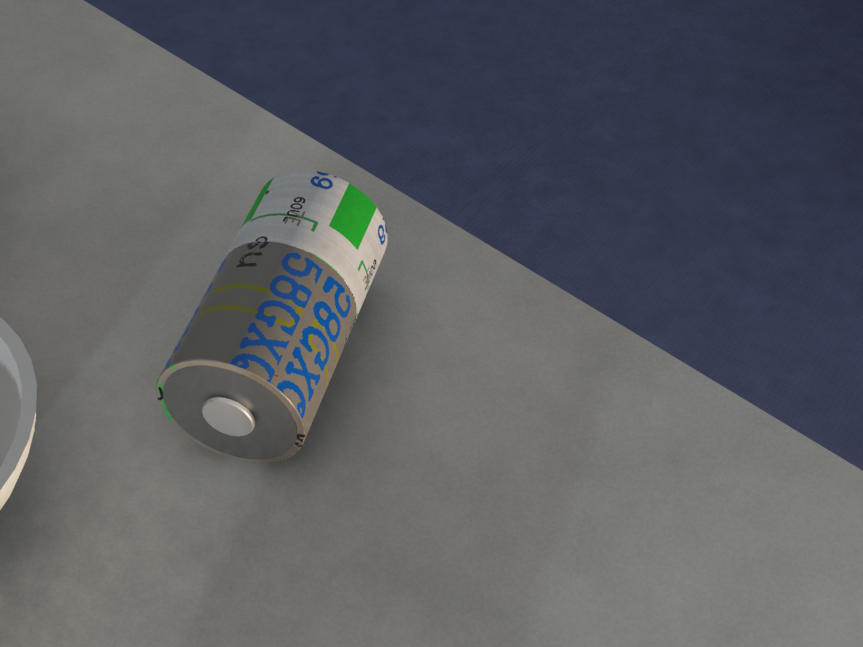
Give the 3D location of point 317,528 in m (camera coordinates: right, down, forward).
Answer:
(-0.024, 0.043, 0.260)

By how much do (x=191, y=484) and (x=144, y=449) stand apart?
0.015 metres

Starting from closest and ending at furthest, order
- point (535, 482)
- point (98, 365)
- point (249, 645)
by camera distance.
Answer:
1. point (249, 645)
2. point (535, 482)
3. point (98, 365)

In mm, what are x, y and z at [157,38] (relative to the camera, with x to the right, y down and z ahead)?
(-595, -618, 2702)

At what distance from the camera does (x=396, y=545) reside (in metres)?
0.256

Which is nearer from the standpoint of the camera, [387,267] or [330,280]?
[330,280]

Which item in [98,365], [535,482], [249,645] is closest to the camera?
[249,645]

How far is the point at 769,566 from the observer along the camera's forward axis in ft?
0.820

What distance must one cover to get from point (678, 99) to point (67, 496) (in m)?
2.345

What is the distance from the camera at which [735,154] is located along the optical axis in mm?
2368

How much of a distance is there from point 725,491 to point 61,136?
0.210 metres

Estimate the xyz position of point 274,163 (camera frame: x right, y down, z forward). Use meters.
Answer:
(-0.043, -0.044, 0.342)

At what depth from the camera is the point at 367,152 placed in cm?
241.1

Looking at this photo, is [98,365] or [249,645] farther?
[98,365]

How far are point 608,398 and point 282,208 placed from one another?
0.085 metres

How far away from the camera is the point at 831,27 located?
8.666 feet

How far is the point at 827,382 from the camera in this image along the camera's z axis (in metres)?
1.975

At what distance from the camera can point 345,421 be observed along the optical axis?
27.9 cm

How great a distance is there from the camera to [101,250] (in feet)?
1.052

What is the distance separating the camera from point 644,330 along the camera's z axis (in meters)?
2.066

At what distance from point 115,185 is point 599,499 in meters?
0.161
